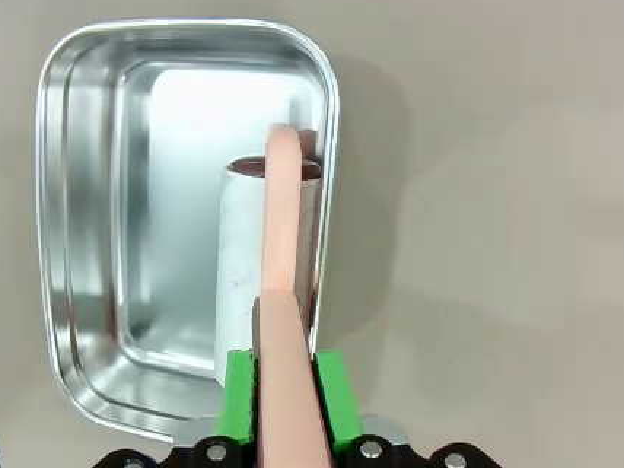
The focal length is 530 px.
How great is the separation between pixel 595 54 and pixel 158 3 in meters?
0.210

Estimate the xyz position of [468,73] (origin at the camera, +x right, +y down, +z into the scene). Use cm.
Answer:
(7.0, -7.2, 22.3)

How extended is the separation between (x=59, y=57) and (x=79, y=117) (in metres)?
0.036

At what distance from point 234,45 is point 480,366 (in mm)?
193

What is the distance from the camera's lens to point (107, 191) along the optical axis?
25.4 cm

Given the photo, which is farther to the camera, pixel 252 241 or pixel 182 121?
pixel 182 121

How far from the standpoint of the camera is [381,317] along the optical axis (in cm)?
25.6

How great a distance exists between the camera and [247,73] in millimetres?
238

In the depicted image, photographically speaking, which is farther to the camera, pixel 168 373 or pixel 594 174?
pixel 168 373

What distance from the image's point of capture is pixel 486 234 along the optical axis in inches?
9.37

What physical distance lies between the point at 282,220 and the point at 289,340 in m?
0.040

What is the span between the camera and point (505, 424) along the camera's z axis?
0.258 metres

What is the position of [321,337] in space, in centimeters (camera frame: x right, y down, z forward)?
(0.5, 5.2, 26.4)

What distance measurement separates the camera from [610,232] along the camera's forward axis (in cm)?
22.7

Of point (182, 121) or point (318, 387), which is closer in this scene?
point (318, 387)

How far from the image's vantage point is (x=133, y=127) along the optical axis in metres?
0.252

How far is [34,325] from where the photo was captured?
293 mm

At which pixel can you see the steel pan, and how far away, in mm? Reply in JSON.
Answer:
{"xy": [94, 234], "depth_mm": 252}

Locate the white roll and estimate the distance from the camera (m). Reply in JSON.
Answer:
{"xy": [245, 255], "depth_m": 0.199}
